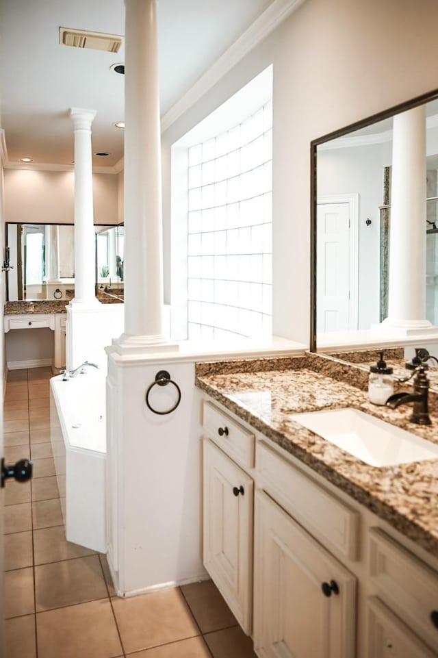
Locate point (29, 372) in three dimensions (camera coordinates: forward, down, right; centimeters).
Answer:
(675, 55, -240)

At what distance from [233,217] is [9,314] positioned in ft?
11.2

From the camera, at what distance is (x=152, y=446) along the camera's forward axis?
2219mm

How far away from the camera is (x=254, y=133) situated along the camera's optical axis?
373 centimetres

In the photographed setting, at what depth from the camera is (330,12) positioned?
2258mm

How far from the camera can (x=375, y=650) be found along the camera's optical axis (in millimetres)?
1121

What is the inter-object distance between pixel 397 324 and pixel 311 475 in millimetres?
744

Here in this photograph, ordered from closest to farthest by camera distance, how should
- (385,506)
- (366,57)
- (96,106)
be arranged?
(385,506) → (366,57) → (96,106)

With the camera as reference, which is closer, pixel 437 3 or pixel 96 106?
pixel 437 3

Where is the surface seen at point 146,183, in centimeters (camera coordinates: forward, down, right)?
(228, -62, -31)

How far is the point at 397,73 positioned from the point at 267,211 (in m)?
1.77

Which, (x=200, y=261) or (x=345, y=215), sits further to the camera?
(x=200, y=261)

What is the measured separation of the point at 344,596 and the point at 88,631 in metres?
1.22

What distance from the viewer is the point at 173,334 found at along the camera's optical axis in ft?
16.8

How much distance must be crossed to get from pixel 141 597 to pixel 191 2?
281 centimetres

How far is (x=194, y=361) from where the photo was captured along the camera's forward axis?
2230mm

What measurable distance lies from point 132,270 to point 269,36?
152cm

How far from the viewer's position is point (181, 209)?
487 centimetres

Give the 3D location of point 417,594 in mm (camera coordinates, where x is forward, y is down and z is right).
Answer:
(984, 490, 367)

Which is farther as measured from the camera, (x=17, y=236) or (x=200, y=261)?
(x=17, y=236)

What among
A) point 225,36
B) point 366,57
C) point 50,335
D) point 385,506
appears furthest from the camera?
point 50,335

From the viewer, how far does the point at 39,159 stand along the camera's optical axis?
667 centimetres

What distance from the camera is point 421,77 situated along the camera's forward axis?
177cm
